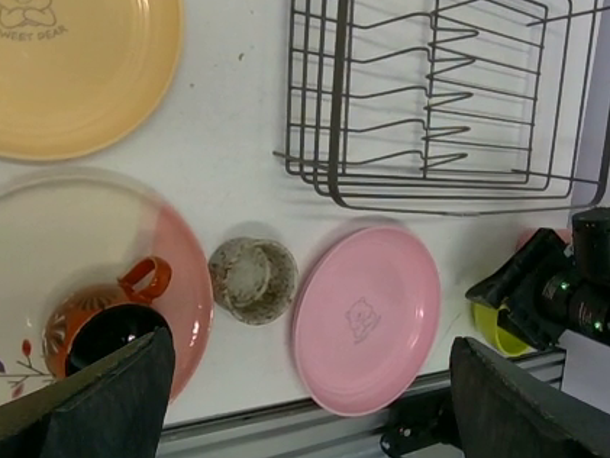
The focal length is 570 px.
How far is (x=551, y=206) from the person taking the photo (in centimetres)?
78.5

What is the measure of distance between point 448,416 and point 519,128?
0.369 meters

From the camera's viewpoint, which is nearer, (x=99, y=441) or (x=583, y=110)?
(x=99, y=441)

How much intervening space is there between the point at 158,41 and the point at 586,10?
61.0 centimetres

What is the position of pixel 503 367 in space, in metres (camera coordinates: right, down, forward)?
(0.041, 0.028, 0.113)

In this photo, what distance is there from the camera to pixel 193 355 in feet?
1.559

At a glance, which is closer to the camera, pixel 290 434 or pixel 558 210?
pixel 290 434

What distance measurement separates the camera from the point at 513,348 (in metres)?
0.690

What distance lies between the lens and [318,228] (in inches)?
21.54

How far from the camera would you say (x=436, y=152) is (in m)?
0.629

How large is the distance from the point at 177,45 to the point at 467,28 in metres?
0.348

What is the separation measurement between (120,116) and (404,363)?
0.394m

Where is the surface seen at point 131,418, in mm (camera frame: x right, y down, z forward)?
(-37, 40, 119)

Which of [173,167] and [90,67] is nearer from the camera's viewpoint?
[90,67]

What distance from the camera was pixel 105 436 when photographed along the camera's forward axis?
0.105 m

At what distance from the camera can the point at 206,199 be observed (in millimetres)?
476

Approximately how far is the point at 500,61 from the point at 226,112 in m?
0.367

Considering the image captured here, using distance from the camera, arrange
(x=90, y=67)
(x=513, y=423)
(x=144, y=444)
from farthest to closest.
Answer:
(x=90, y=67) → (x=144, y=444) → (x=513, y=423)

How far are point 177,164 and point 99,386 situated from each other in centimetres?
36.6

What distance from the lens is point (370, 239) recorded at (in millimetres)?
576

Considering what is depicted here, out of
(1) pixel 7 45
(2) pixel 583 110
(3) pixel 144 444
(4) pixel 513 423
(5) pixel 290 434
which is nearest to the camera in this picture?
(4) pixel 513 423

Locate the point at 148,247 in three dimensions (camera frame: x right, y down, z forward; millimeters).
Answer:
(-121, 15, 446)

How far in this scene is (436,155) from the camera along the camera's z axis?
629mm
